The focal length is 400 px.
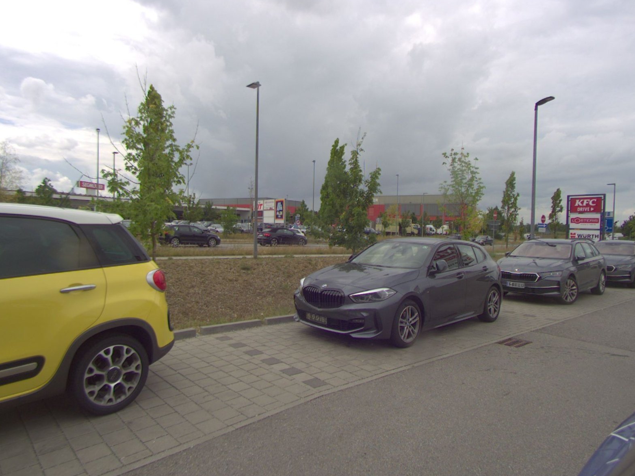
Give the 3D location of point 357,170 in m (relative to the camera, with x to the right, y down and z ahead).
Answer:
(1.31, -2.15, 13.41)

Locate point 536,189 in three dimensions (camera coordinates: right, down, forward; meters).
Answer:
(7.41, -1.58, 14.01)

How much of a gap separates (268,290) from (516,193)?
30.9 m

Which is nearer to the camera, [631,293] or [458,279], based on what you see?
[458,279]

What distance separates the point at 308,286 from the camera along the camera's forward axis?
581 cm

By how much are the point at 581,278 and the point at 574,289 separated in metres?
0.71

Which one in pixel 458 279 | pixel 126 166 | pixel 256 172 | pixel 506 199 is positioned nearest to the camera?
pixel 458 279

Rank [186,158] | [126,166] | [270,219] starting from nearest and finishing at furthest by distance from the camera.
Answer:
1. [126,166]
2. [186,158]
3. [270,219]

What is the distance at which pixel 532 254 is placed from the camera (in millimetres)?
10455

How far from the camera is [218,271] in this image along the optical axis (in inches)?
568

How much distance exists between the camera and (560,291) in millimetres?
9301

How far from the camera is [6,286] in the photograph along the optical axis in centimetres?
268

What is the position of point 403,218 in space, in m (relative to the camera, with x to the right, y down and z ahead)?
(15.04, -3.35, 71.73)

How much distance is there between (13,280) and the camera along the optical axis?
2725mm

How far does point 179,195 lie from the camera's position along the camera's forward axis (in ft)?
32.9

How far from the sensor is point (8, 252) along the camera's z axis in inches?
107

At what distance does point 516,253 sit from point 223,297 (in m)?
8.75

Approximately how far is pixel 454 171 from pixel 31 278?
17.5 metres

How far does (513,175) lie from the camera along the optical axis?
37458 millimetres

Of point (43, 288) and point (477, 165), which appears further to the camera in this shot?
point (477, 165)

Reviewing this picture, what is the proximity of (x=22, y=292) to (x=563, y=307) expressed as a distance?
9.50m

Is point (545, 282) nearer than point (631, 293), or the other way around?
point (545, 282)

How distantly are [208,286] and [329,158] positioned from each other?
45.7 feet
